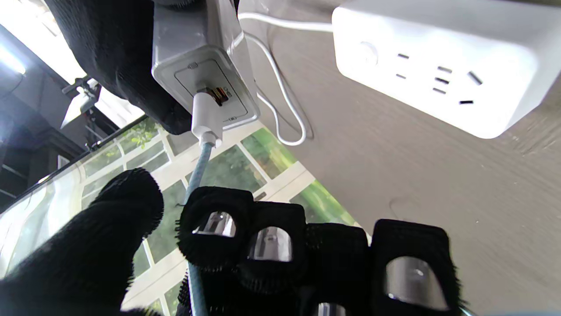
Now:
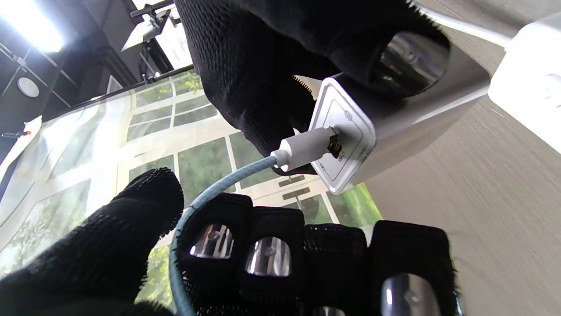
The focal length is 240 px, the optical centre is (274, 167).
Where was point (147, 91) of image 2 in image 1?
[93, 159]
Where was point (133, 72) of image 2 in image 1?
[82, 146]
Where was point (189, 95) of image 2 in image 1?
[138, 151]
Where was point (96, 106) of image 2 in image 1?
[44, 189]
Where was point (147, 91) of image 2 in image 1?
[94, 158]
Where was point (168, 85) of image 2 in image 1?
[114, 147]
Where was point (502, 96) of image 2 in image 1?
[346, 69]
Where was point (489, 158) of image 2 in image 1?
[377, 121]
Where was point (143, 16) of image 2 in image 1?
[77, 89]
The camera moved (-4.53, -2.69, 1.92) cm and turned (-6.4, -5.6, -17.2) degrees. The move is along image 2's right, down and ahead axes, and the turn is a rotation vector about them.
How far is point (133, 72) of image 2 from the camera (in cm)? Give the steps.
In image 1: (82, 146)
Lens distortion: small
Without the rotation = (82, 146) rotated by (6.4, 5.6, 17.2) degrees = (131, 71)
Parallax in x = 131 − 133 = -2 px, too small to triangulate
Depth by eye ≈ 273.7 cm
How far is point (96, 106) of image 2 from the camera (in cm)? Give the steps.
In image 1: (44, 189)
Lens distortion: small
Without the rotation = (44, 189) rotated by (6.4, 5.6, 17.2) degrees = (90, 101)
Parallax in x = 90 − 96 = -6 px, too small to triangulate
Depth by eye ≈ 90.0 cm
